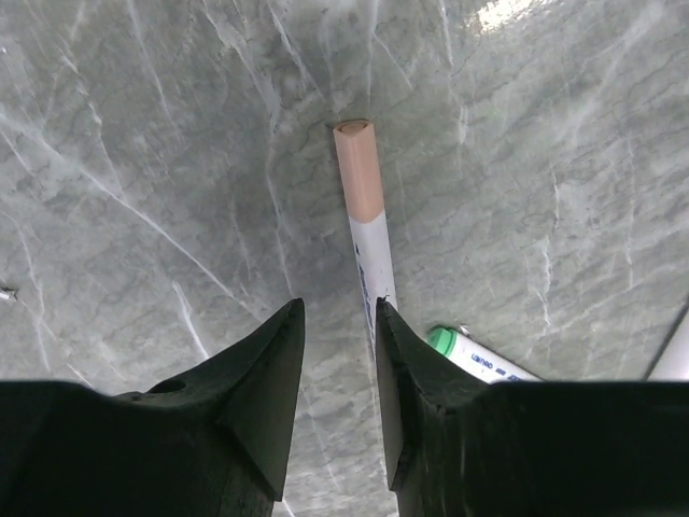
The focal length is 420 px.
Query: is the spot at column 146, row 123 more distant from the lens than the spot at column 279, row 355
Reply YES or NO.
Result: YES.
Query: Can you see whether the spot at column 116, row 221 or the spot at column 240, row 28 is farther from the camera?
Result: The spot at column 116, row 221.
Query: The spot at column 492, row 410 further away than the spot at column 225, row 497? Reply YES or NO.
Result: NO.
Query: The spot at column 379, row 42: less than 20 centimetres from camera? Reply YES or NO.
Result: YES.
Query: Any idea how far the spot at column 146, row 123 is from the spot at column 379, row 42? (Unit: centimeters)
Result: 7.8 centimetres.
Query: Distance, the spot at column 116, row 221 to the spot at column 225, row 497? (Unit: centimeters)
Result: 12.4 centimetres.
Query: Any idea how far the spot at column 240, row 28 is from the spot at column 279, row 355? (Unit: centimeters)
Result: 9.0 centimetres.
